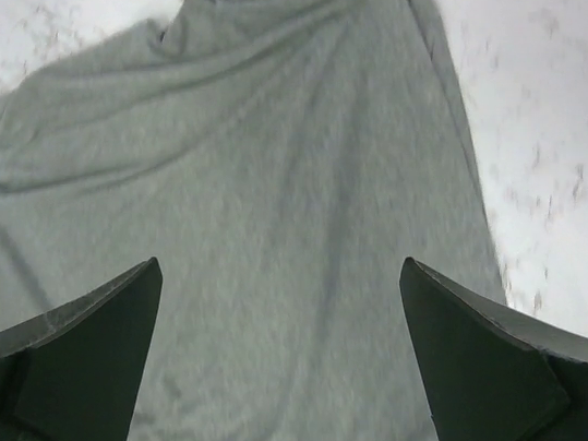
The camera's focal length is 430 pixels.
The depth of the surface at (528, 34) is 0.296 m.
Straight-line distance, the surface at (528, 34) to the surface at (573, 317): 0.202 m.
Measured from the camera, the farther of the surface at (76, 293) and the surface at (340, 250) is the surface at (76, 293).
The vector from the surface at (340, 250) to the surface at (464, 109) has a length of 0.142 m.
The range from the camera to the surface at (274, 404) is 0.381 m.
